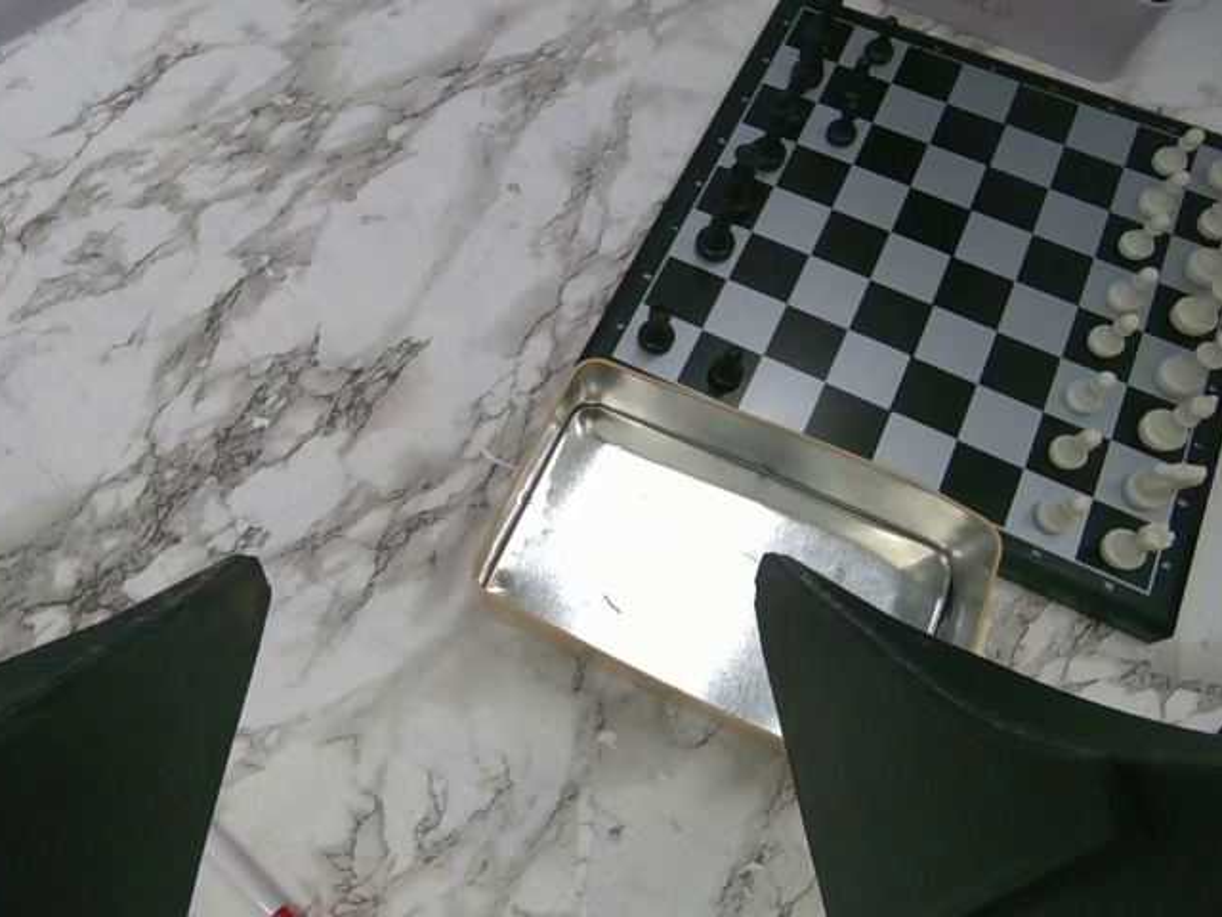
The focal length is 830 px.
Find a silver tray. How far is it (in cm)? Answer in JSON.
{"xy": [667, 486], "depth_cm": 38.6}
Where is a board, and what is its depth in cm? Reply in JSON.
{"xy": [919, 272], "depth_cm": 41.0}
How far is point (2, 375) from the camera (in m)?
0.419
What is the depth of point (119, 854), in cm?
9.7
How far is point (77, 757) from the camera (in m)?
0.088
